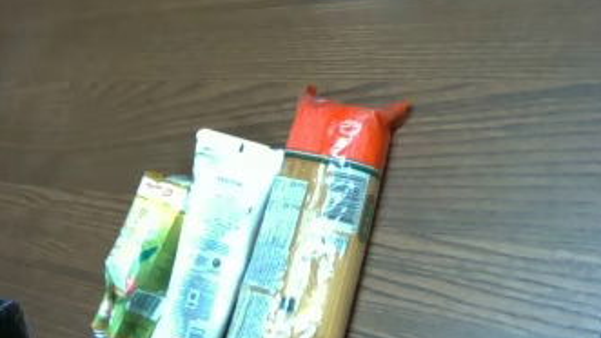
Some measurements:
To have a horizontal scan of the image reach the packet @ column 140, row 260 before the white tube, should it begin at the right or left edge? Left
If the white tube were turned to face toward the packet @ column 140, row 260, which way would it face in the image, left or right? Left
